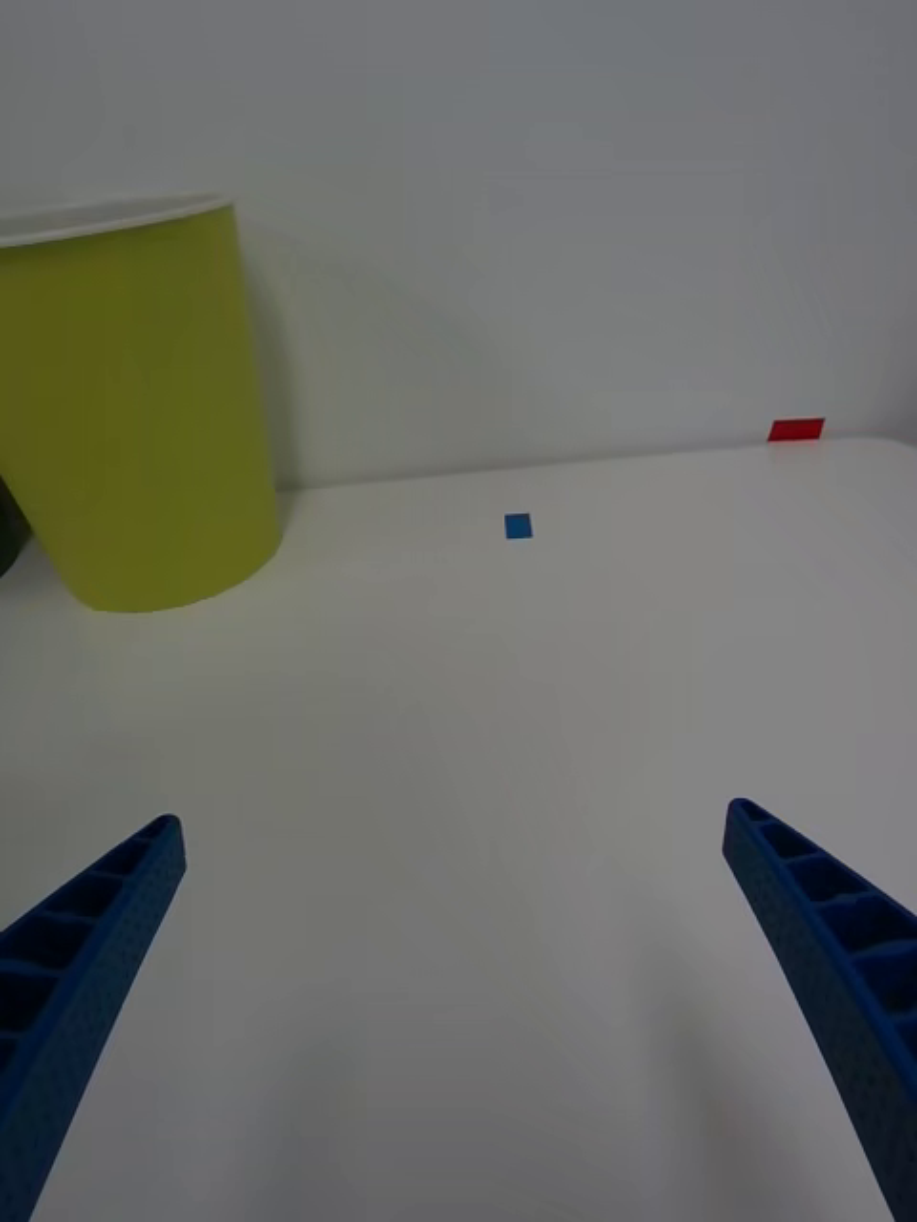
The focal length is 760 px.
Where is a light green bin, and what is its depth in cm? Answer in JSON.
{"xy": [134, 400], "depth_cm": 43.7}
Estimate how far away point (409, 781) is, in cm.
36.6
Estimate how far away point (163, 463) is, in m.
0.467
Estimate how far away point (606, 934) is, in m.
0.282
